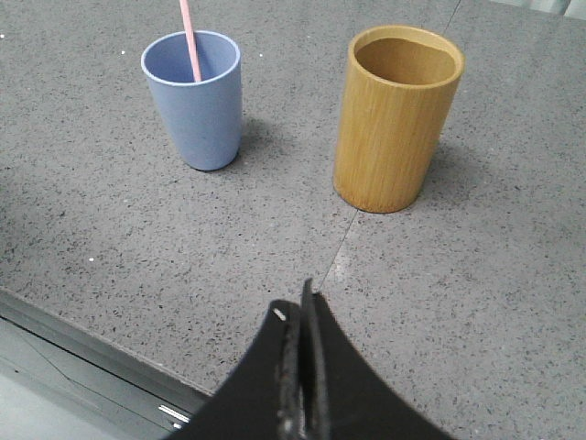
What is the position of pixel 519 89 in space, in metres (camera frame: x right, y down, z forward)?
(0.261, -0.136, 0.518)

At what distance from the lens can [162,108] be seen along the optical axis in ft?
1.217

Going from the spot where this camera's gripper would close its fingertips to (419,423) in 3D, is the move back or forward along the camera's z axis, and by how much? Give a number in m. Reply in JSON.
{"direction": "back", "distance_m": 0.053}

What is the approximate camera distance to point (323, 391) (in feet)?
0.240

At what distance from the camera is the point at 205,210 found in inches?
15.69

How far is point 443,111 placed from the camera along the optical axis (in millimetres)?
324

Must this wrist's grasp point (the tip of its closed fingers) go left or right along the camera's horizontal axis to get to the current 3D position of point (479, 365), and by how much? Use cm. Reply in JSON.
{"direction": "right", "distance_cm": 12.7}

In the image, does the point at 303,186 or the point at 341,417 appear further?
the point at 303,186

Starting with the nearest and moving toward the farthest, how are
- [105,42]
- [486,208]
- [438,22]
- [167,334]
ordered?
1. [167,334]
2. [486,208]
3. [105,42]
4. [438,22]

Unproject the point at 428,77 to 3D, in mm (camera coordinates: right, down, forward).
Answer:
(108, -103, 354)

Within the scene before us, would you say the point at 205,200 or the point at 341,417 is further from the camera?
the point at 205,200

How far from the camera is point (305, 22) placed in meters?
0.613

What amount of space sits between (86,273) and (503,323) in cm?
31.8

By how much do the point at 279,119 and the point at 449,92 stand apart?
20.9 centimetres

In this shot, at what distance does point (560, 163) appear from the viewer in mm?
441

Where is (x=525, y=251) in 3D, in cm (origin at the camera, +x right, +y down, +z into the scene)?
(19.3, 3.5, 37.3)

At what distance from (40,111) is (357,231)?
1.183ft

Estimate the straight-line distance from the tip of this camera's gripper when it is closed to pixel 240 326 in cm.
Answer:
22.2

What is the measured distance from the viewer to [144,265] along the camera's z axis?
1.187ft

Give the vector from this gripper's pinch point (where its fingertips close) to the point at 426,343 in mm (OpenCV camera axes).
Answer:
(94, 63, 205)

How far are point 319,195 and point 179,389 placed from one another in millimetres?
196

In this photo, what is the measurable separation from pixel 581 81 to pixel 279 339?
0.583 metres

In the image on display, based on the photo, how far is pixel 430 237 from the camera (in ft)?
1.251

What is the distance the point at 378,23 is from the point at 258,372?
61.5cm

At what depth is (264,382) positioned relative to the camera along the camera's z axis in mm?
76

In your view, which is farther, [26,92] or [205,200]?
[26,92]

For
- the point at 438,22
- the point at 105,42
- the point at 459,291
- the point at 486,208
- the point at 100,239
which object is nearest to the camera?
the point at 459,291
